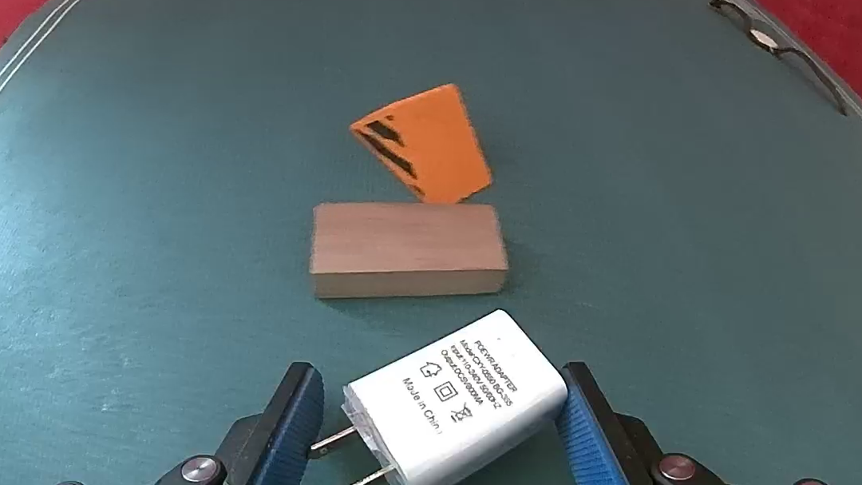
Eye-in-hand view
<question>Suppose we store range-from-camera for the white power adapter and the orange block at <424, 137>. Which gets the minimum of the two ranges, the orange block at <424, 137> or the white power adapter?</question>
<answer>the white power adapter</answer>
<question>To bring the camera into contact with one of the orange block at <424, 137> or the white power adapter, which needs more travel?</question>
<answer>the orange block</answer>
